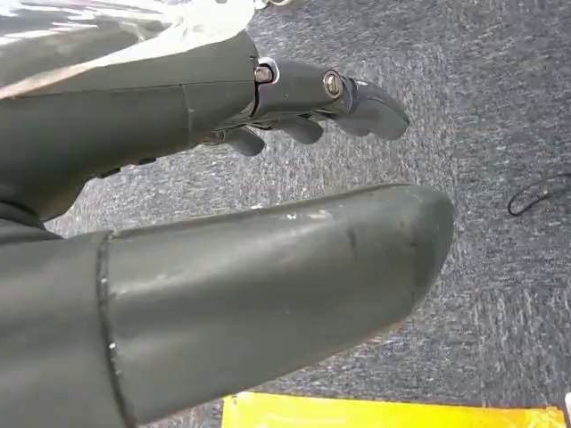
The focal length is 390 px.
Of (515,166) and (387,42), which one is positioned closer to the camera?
(515,166)

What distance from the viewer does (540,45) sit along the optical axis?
1.850 feet

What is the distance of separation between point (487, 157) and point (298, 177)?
316mm

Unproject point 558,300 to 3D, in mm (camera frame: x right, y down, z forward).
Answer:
(348, 110, 460)

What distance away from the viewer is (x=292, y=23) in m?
0.82

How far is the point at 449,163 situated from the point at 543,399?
34.3cm

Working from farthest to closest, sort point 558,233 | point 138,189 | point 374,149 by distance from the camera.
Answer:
point 138,189 → point 374,149 → point 558,233

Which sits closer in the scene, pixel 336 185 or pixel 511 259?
pixel 511 259

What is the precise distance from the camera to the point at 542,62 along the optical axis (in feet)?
1.82

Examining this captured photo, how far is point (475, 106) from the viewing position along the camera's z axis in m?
0.59

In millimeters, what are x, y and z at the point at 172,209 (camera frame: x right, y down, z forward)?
(-232, -8, 817)

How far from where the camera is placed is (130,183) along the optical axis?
0.90 meters

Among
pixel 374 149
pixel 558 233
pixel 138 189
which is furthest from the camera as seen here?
pixel 138 189

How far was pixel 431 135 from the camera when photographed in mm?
608

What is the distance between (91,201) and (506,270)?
2.938 ft

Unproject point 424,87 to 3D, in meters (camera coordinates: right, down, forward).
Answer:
(0.236, -0.214, 0.638)

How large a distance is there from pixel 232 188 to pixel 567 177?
1.830ft

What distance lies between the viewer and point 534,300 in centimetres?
47.3

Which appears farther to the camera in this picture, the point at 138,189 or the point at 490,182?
the point at 138,189

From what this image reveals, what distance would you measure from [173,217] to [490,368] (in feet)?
2.07

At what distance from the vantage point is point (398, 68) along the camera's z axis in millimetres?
675

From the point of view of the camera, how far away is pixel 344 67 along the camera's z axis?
0.73m

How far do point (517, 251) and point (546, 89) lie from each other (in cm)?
25.0
